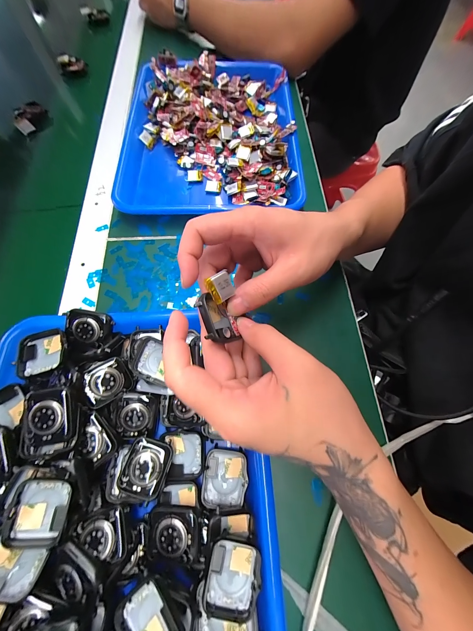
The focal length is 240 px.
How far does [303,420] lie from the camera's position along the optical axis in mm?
130

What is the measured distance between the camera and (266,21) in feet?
1.261

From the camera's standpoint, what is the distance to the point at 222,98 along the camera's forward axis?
0.375 m

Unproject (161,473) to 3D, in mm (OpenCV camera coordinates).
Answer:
(-63, 133, 199)

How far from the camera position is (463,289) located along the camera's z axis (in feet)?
0.760

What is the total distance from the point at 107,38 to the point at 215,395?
85.5 cm

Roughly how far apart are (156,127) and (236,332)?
14.61 inches

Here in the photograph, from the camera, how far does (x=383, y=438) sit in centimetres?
23.2

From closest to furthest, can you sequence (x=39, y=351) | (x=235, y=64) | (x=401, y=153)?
(x=39, y=351), (x=401, y=153), (x=235, y=64)

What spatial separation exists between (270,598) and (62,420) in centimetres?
20.3

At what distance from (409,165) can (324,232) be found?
18.7 cm

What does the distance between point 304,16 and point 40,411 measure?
25.03 inches

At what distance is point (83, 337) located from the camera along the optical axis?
23.0 cm

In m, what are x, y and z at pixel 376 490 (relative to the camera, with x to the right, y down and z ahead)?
(0.078, 0.097, 0.132)

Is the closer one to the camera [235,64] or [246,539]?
[246,539]

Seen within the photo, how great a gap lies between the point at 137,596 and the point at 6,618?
84mm

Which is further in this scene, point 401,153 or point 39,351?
point 401,153

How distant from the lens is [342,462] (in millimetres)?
131

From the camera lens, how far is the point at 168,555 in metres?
0.178

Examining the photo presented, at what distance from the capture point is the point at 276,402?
0.435 ft

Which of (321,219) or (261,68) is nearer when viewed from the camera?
(321,219)

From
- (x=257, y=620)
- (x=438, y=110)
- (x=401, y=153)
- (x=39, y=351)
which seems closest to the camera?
(x=257, y=620)

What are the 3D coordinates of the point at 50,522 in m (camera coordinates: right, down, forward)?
(-0.138, 0.154, 0.176)
